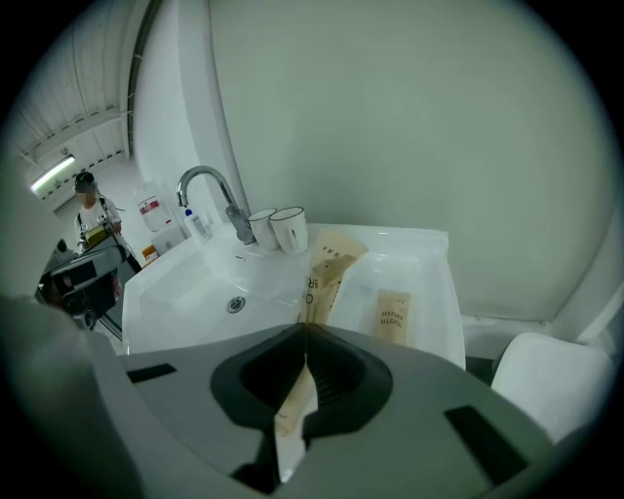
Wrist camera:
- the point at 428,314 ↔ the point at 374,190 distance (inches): 13.2
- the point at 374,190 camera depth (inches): 14.8
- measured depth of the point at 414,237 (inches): 10.0
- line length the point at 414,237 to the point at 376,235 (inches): 3.0
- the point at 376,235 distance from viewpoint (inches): 11.6
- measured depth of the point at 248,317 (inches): 15.3
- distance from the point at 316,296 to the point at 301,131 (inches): 19.0
